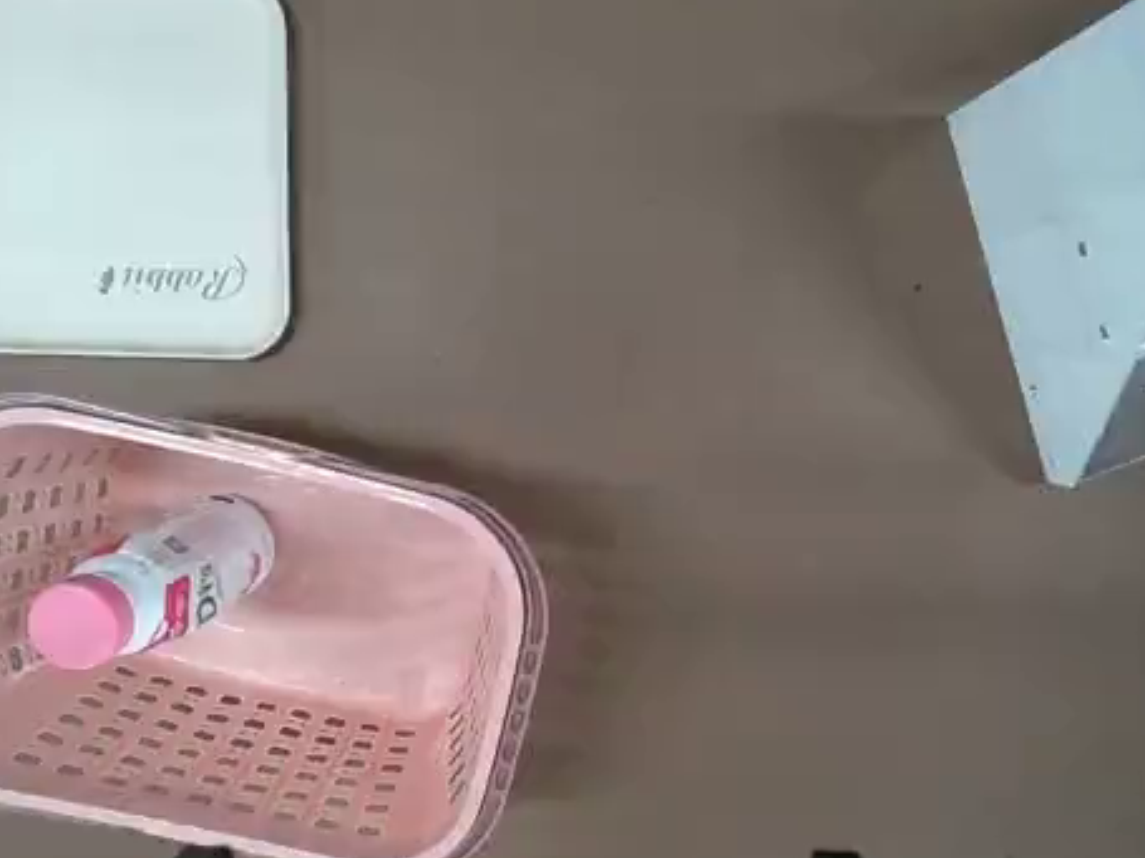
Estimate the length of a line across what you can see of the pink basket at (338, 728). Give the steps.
Real span ≈ 20.0 cm
Opposite edges: (165, 836), (247, 437)
Span in pixels = √((247 − 165)² + (836 − 437)²) = 407 px
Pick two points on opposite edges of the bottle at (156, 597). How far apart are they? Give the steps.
Real span ≈ 5.2 cm
Opposite edges: (126, 537), (176, 636)
Span in pixels = √((176 − 126)² + (636 − 537)²) = 111 px
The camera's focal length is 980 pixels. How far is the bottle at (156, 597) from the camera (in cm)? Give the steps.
Depth = focal length × real span ÷ span in pixels = 980 × 5.2 ÷ 111 = 45.9 cm
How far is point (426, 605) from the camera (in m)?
0.616
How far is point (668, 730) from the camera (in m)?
0.647
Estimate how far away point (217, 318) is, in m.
0.587
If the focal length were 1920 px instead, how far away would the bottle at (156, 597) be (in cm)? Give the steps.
Depth = focal length × real span ÷ span in pixels = 1920 × 5.2 ÷ 111 = 89.9 cm
